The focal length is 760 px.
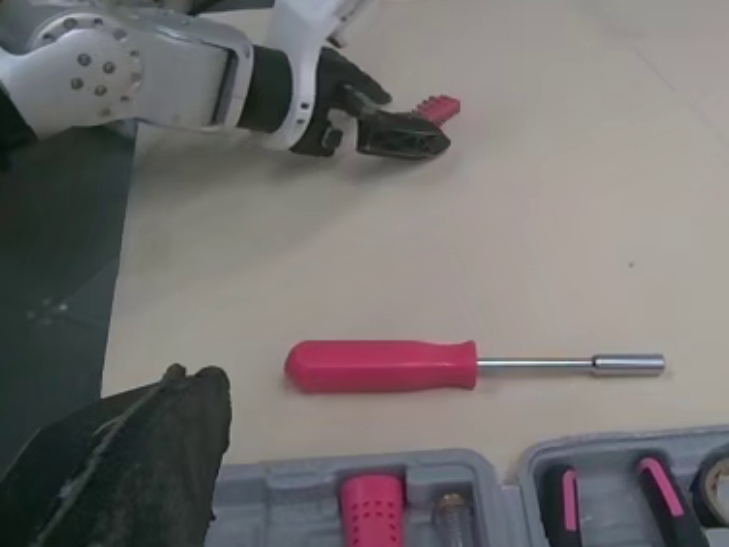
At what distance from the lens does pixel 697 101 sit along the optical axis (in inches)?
20.93

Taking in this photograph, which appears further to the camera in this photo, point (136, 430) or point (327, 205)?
point (327, 205)

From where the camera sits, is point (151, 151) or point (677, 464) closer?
point (677, 464)

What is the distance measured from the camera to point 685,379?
330 mm

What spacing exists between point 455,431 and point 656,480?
0.280ft

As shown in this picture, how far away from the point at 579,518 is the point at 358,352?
0.120 m

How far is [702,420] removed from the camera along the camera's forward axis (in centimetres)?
31.1

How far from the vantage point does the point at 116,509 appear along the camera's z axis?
0.067 meters

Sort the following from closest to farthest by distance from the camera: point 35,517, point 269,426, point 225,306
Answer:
point 35,517 → point 269,426 → point 225,306

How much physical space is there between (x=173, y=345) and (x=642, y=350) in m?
0.223

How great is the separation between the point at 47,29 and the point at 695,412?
1.101 feet

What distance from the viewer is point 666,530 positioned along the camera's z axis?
0.851 ft

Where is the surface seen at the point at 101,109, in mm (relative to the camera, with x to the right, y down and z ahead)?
(-128, -80, 391)

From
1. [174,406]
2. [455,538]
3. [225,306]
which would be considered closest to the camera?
[174,406]

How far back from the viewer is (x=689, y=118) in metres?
0.512

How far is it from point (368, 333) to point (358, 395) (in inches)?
1.54

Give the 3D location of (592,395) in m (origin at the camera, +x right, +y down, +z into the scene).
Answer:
(0.101, 0.054, 0.328)

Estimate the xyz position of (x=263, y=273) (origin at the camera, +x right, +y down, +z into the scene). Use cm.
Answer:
(-5.2, 0.1, 41.0)

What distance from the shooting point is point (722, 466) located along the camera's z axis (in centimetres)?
28.1

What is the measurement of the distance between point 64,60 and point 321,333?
0.172m

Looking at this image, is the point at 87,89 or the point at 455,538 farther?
the point at 87,89

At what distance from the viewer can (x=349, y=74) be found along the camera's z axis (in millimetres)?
456

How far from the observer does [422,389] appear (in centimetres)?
33.9
